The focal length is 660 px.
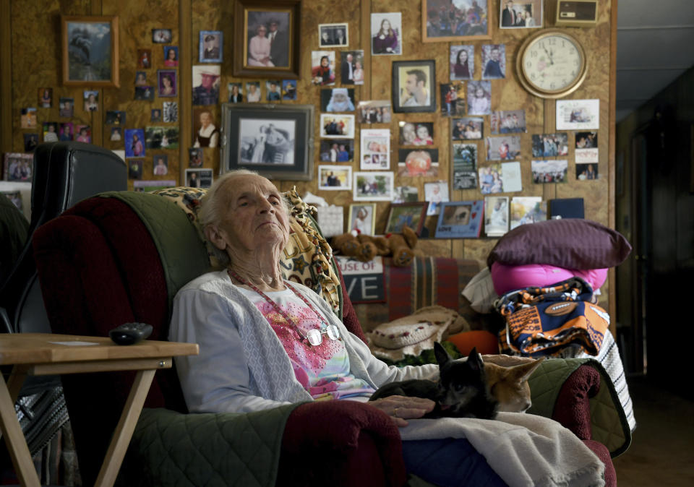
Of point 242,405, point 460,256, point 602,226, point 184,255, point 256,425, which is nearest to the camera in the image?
point 256,425

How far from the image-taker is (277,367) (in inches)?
61.9

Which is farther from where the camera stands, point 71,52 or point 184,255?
point 71,52

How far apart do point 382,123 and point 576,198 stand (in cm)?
121

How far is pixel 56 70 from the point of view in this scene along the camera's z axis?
4023 mm

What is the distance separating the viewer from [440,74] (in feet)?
12.9

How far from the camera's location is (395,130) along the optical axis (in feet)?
12.9

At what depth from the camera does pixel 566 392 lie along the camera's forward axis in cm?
166

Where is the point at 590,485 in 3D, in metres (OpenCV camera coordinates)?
(0.48, 0.47, 1.29)

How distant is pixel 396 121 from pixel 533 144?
2.68ft

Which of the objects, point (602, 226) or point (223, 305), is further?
point (602, 226)

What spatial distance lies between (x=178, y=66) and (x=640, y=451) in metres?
3.41

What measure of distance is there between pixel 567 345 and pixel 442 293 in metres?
0.84

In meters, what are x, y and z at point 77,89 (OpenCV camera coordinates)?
(-1.63, -0.93, 4.01)

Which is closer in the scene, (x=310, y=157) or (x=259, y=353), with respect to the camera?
(x=259, y=353)

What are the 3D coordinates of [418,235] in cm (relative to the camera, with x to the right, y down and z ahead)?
(42, -4, 389)

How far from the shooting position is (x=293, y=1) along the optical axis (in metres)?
3.92

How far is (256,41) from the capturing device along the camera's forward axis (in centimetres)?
395

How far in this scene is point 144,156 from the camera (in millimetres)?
4000

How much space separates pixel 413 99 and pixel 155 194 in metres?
2.36

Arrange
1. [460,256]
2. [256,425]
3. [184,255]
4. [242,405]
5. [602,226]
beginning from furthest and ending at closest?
1. [460,256]
2. [602,226]
3. [184,255]
4. [242,405]
5. [256,425]

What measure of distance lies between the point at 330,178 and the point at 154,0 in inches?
59.4

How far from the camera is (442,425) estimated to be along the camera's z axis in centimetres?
130
